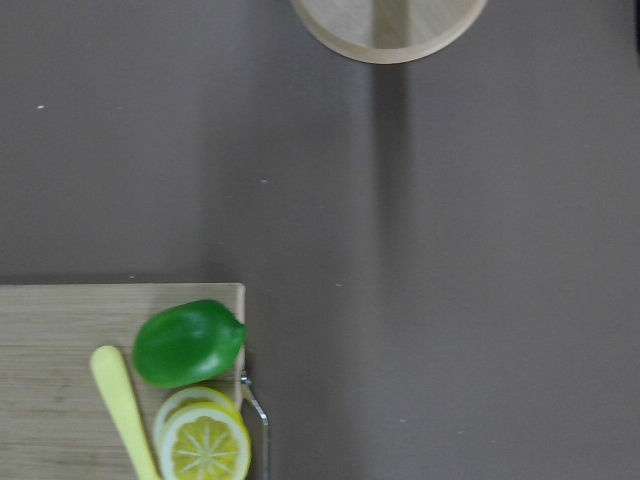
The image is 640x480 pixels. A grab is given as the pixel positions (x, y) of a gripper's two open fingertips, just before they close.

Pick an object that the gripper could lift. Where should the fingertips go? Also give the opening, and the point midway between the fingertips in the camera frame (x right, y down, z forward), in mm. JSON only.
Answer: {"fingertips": [[183, 287], [210, 391]], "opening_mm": 69, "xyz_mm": [-80, 65, 298]}

